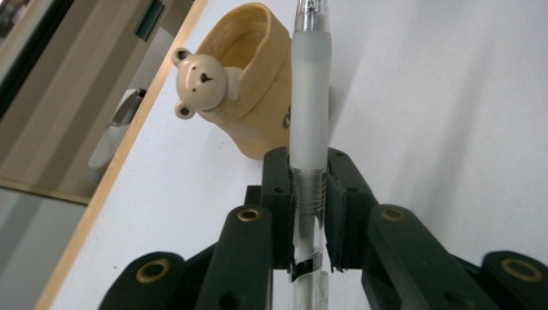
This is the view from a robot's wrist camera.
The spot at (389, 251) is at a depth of 2.3 inches.
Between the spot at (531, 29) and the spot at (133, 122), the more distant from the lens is the spot at (133, 122).
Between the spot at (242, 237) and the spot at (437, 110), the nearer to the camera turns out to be the spot at (242, 237).
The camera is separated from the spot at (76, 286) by 12.7 inches.
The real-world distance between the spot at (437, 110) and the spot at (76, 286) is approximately 15.9 inches.
